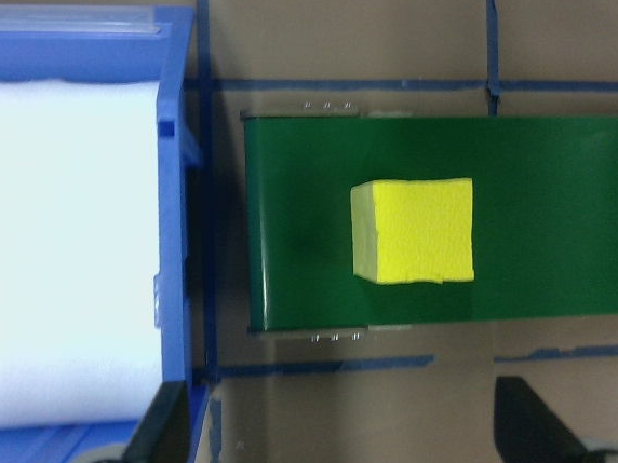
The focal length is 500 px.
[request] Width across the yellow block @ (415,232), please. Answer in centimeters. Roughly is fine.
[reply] Just about 8 centimeters.
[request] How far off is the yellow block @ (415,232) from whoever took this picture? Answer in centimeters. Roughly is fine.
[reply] The depth is 30 centimeters.
